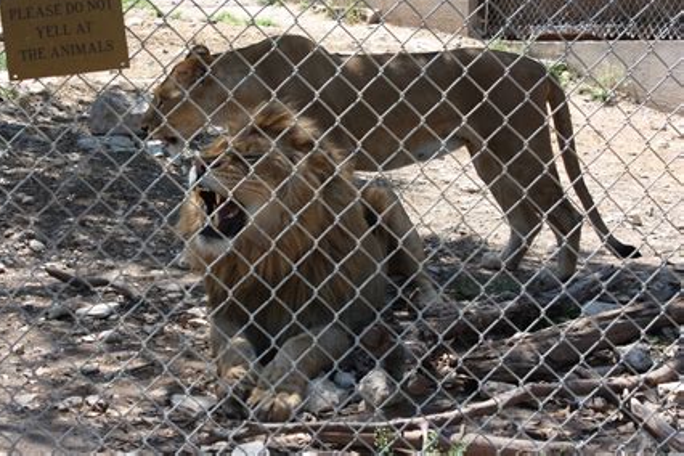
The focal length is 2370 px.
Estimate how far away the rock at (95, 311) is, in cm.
923.4
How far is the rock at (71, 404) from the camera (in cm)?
744.1
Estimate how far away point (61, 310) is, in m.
9.12
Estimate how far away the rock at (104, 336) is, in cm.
869.9
